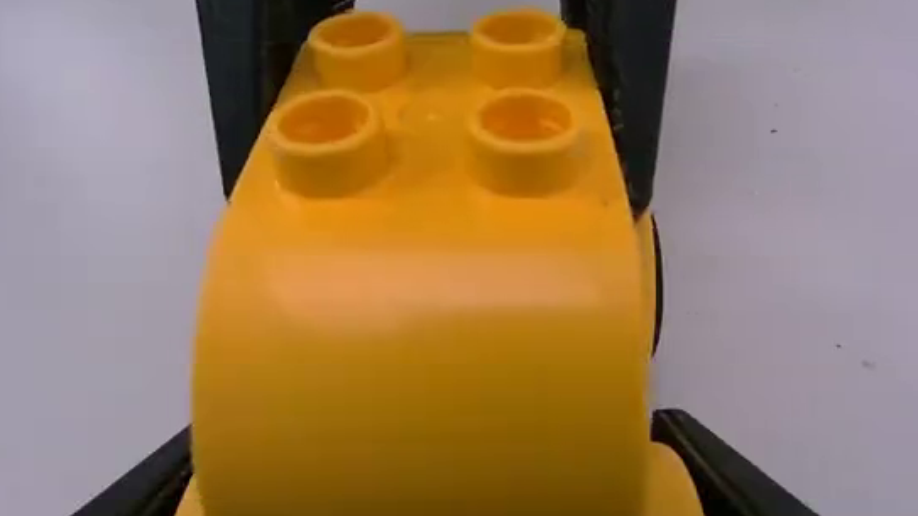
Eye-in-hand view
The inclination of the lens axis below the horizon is 51 deg.
